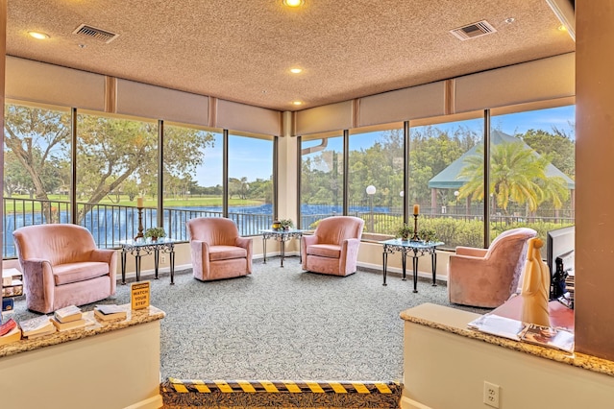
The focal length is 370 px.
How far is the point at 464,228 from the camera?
206 inches

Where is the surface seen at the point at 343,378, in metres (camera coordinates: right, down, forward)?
(0.24, 1.13, 2.43)

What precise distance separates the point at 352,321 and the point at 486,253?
174cm

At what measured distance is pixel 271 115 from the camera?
7.04 meters

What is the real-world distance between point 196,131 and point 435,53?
3.91 m

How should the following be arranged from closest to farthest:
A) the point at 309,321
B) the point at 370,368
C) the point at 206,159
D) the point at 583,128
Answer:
the point at 583,128 → the point at 370,368 → the point at 309,321 → the point at 206,159

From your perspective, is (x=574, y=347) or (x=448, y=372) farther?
(x=448, y=372)

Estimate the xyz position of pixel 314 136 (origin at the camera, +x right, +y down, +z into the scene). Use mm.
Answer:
(147, -1288, 7088)

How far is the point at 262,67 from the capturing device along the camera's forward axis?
4645 millimetres

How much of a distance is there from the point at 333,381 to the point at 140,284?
4.42 feet

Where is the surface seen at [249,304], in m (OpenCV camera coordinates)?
(-0.63, 1.09, 4.06)

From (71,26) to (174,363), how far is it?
3173mm

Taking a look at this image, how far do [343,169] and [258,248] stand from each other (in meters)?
2.13

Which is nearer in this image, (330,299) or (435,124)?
(330,299)

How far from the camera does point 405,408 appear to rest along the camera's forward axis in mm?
2098

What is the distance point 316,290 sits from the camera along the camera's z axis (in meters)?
4.69

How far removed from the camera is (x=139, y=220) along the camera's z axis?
5.24 metres

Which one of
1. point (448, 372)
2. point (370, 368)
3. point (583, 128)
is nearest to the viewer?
point (583, 128)

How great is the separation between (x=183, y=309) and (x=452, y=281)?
9.56ft

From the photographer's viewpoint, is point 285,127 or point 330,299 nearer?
point 330,299

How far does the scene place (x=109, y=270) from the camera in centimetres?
424

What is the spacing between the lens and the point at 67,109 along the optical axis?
4881 mm

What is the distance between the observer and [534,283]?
1.98 m
